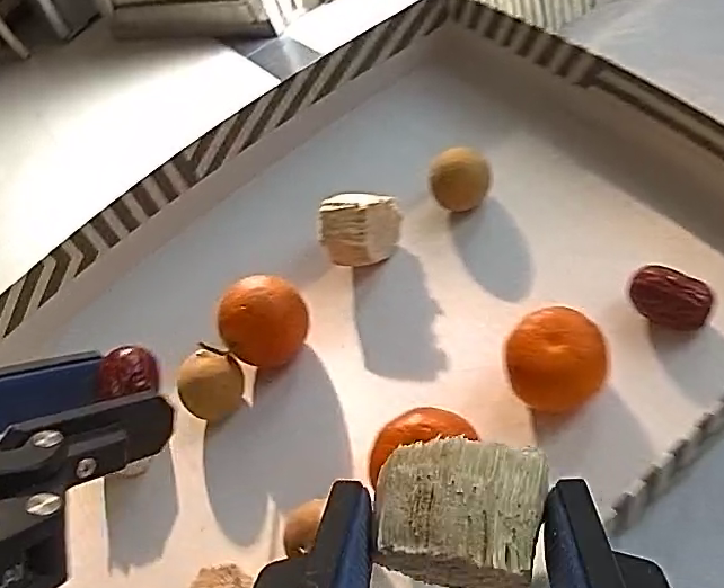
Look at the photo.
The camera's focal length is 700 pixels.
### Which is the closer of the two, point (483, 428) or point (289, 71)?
Point (483, 428)

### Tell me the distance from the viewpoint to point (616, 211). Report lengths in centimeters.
24.6 centimetres

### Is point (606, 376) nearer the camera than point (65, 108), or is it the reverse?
Point (606, 376)

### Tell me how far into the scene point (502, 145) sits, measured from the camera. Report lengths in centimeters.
28.1 centimetres

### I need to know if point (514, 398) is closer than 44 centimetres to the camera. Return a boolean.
True

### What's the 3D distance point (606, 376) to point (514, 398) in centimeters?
3.2 centimetres

